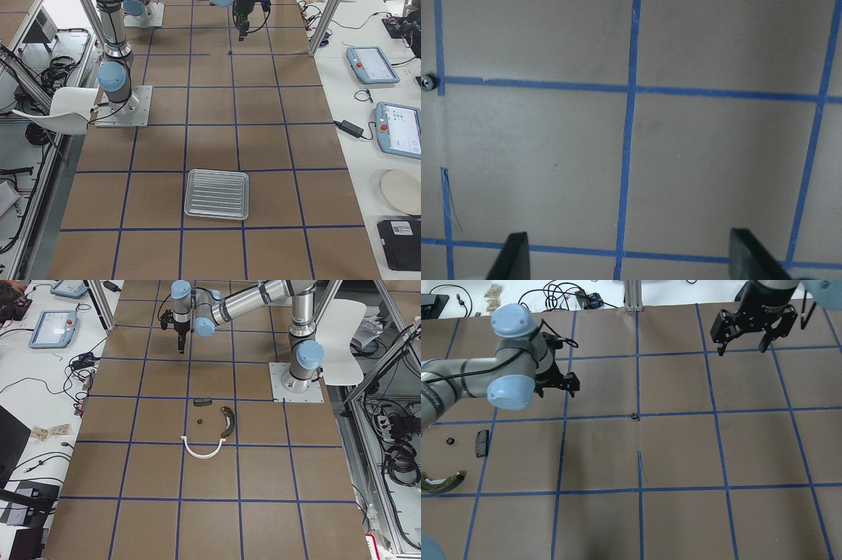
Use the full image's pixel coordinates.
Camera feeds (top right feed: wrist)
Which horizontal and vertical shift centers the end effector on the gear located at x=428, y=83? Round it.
Go 9 inches to the left and 3 inches up.
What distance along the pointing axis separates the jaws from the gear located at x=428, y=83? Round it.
About 12 inches, forward only.
